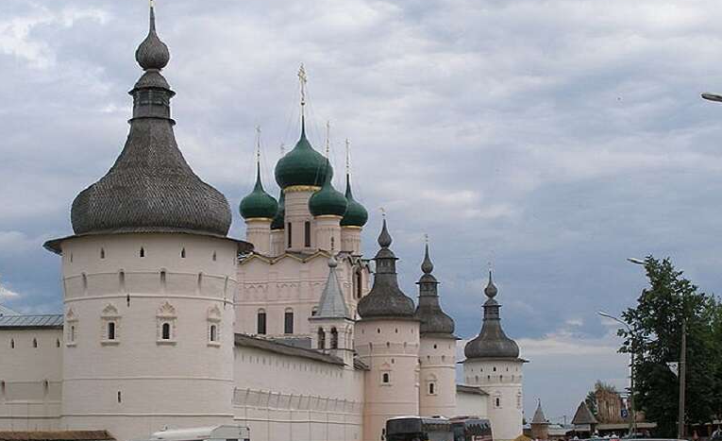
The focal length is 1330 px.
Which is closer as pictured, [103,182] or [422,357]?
[103,182]

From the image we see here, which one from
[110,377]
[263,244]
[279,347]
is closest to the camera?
[110,377]

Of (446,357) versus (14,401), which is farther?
(446,357)

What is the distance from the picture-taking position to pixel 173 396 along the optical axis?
1630 inches

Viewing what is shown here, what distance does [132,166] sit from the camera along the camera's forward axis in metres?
42.6

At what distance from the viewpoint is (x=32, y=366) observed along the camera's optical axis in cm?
4384

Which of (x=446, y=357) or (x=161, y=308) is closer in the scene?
(x=161, y=308)

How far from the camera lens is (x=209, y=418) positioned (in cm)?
4226

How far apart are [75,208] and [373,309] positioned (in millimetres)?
30366

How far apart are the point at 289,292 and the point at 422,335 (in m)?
10.6

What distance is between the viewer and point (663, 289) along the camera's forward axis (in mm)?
43150

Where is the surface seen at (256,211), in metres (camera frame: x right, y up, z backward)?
(-5.96, 0.54, -75.81)

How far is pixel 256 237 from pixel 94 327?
33816mm

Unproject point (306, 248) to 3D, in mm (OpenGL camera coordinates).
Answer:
(-3035, -1570, -73915)

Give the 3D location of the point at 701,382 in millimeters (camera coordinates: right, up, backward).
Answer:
(11301, -5385, -44398)

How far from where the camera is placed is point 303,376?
56.9 m

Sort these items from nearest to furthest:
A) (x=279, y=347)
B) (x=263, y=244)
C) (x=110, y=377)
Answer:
1. (x=110, y=377)
2. (x=279, y=347)
3. (x=263, y=244)

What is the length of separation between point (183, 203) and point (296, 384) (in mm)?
15873

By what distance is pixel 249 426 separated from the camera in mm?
48644

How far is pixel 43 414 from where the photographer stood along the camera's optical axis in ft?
142

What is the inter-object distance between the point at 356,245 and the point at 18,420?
3600 centimetres

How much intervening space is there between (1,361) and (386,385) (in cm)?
2990

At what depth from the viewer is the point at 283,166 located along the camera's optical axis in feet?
245
